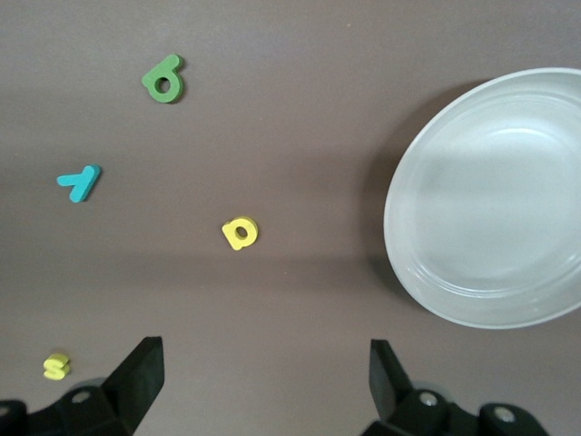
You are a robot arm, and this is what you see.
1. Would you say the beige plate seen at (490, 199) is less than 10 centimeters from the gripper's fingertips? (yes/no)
no
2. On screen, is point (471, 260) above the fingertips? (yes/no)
yes
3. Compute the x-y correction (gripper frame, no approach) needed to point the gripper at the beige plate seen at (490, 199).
right by 16.7 centimeters, up by 6.2 centimeters
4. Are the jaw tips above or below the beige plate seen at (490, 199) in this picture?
below
